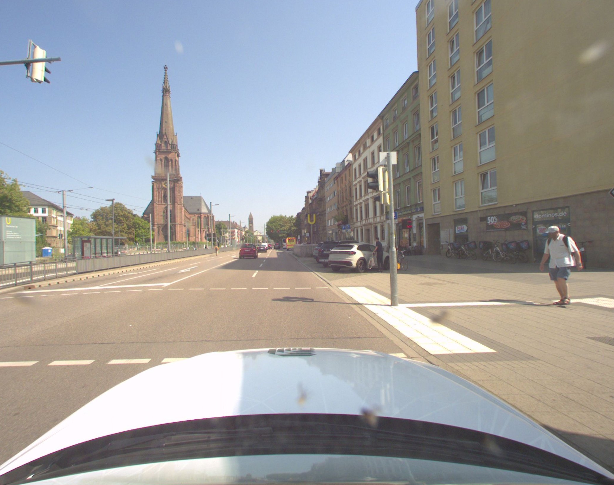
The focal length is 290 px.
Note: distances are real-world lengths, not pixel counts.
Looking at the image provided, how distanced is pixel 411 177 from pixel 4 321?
30.4 metres

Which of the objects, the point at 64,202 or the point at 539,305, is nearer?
the point at 539,305

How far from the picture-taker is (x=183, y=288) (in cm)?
929

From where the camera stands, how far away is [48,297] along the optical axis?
8283mm

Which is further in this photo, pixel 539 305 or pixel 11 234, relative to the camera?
pixel 11 234

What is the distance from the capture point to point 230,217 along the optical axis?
223 ft

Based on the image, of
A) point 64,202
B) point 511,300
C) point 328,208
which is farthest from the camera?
point 328,208

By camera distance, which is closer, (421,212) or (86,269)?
(86,269)

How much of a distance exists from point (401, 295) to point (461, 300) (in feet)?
4.63

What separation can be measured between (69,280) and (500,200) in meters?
24.2

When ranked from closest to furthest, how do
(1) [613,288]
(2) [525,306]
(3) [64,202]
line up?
(2) [525,306] → (1) [613,288] → (3) [64,202]

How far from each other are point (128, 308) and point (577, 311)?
31.8 feet

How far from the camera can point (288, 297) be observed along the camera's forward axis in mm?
7900

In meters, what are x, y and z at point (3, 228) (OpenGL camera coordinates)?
(-24.01, 1.05, -21.03)

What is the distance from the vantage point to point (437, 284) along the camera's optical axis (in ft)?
33.8

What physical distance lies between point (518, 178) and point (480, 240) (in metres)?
4.72

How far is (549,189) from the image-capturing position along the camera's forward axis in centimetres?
1523

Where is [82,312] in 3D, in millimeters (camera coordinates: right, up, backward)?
(-4948, -1515, -5969)

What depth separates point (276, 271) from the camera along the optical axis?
601 inches

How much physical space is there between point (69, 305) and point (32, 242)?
82.4 ft

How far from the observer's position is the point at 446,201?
2376 cm

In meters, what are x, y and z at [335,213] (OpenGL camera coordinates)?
(6.19, 6.50, -64.79)

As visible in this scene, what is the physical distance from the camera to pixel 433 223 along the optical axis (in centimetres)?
2623
